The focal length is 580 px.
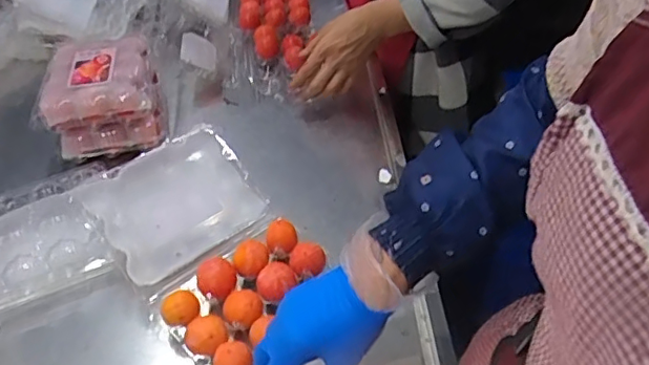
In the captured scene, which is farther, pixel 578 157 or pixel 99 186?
pixel 99 186

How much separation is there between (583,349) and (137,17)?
3.194 feet

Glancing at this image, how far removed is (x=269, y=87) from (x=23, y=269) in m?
0.467

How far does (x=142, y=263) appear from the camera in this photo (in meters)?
0.649

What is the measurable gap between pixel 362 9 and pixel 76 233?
19.57 inches

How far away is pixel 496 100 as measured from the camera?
1058 millimetres

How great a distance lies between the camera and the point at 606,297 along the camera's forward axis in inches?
9.18

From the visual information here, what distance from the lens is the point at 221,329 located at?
23.05 inches

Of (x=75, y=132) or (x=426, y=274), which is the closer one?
(x=426, y=274)

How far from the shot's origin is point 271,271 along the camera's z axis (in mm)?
622

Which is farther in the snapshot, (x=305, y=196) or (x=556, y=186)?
(x=305, y=196)

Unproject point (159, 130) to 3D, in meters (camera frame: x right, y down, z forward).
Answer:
(-0.238, -0.075, 0.840)

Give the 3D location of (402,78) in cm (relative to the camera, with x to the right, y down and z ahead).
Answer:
(13.2, -17.6, 98.6)

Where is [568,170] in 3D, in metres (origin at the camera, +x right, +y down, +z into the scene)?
(0.111, -0.006, 0.266)

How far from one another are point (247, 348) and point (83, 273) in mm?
233

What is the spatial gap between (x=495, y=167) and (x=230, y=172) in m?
0.391

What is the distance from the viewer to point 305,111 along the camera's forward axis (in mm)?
932

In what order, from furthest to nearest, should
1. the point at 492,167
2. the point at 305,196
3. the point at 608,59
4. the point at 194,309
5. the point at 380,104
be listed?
1. the point at 380,104
2. the point at 305,196
3. the point at 194,309
4. the point at 492,167
5. the point at 608,59

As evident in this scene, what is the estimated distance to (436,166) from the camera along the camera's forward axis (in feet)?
1.565

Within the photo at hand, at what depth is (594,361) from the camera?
0.245 metres

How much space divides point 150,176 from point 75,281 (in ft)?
0.480

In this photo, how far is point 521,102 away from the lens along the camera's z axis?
47.1cm

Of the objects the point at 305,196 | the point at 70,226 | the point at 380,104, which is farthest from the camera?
the point at 380,104
